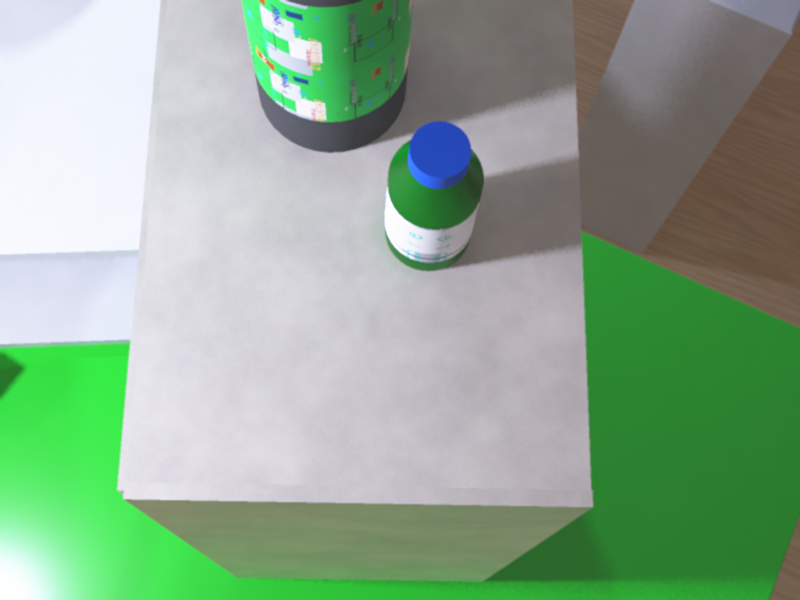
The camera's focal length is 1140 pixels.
Q: Checking: how far is the bottle at pixel (432,197) from my camera right now? Reply in plain English.
A: The bottle at pixel (432,197) appears at a camera distance of 56 centimetres.
Q: So which is further, the spot at pixel (590,321) or the spot at pixel (270,25)? Reply in plain English.
A: Depth comparison of the spot at pixel (590,321) and the spot at pixel (270,25): the farther is the spot at pixel (590,321).
Q: what is distance of the spot at pixel (461,575) to the camera
Reply in plain English.
A: The camera is separated from the spot at pixel (461,575) by 108 centimetres.
Q: distance from camera to the spot at pixel (109,343)? Reply in plain English.
A: The range from the camera to the spot at pixel (109,343) is 122 centimetres.
